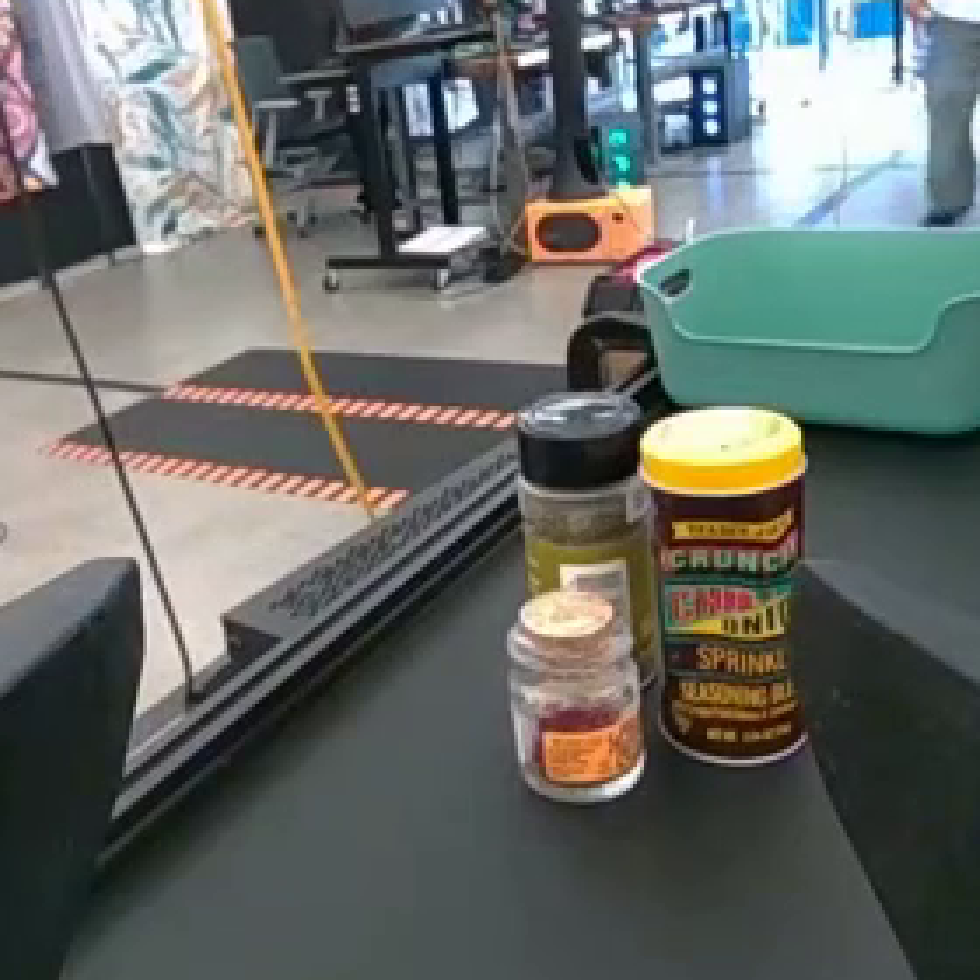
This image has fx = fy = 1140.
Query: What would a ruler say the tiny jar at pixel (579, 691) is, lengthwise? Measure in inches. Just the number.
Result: 2.6
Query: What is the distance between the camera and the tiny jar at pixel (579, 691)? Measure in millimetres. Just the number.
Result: 352
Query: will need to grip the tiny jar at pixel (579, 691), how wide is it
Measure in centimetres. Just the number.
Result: 4.0
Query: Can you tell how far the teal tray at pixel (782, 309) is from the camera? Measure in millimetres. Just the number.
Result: 734
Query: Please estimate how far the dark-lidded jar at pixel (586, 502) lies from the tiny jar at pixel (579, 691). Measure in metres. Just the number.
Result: 0.069
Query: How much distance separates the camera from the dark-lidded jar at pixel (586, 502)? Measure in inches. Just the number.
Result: 15.4
